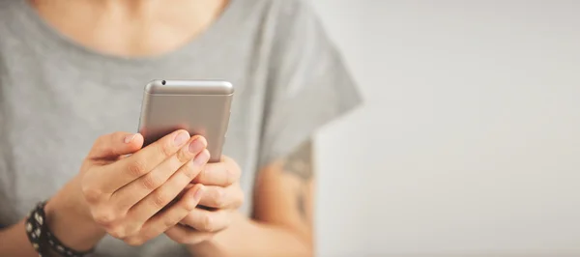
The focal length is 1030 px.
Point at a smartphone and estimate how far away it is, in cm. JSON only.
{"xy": [188, 111], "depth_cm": 86.4}
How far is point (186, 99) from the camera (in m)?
0.86
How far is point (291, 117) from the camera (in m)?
1.01
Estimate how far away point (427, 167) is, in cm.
102.6
